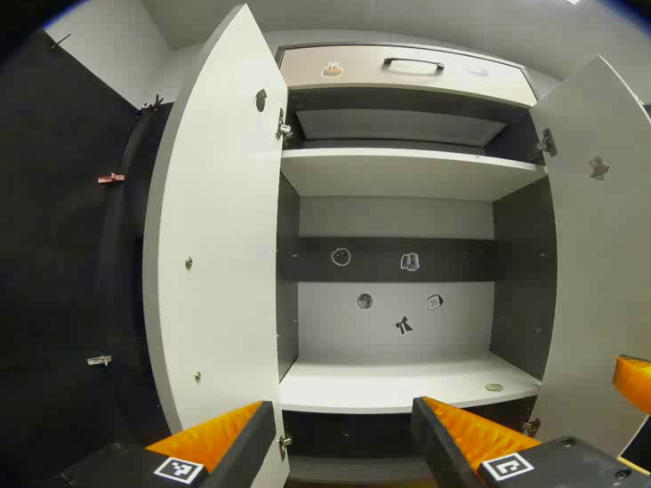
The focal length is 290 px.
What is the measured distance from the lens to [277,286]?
0.476m

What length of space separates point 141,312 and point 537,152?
3.988 ft

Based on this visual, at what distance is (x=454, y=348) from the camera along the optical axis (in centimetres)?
61.2

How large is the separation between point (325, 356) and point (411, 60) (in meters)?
0.764

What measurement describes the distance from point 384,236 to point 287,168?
0.299m

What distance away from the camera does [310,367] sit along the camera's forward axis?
21.64 inches

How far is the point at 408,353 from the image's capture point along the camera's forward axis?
24.40 inches

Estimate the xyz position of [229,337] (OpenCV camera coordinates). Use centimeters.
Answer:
(-9.7, 10.3, 25.7)

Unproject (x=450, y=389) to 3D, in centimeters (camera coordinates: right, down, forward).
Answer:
(21.6, 28.4, 39.8)

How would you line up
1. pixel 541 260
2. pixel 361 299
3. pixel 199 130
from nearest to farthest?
pixel 199 130, pixel 541 260, pixel 361 299

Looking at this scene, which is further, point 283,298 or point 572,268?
point 283,298

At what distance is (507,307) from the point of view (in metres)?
0.538

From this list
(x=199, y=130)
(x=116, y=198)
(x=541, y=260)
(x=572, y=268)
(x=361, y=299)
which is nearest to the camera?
(x=199, y=130)

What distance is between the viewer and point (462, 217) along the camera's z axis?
2.161 feet

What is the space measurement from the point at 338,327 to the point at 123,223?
33.25 inches

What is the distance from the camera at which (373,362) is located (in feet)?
1.927

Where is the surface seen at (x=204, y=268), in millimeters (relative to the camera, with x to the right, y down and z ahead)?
(-102, 21, 223)

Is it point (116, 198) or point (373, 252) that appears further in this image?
point (116, 198)

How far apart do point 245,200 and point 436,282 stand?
51.2 centimetres

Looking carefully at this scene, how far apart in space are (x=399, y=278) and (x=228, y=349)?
19.02 inches

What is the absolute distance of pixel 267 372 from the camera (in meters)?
0.354

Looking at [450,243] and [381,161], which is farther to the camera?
[450,243]

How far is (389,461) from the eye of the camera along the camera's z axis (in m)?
0.385
